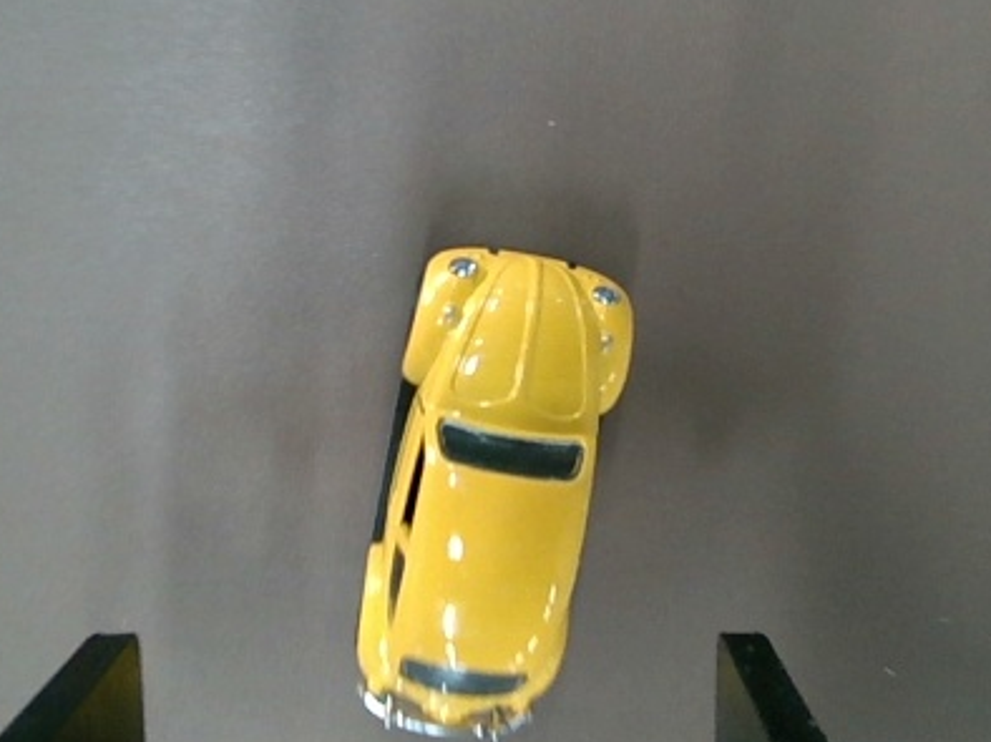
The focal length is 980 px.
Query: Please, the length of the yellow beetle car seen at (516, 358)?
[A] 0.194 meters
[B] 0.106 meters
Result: B
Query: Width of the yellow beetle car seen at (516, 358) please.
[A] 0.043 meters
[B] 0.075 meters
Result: A
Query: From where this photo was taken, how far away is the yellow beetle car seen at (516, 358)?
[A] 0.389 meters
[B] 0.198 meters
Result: B
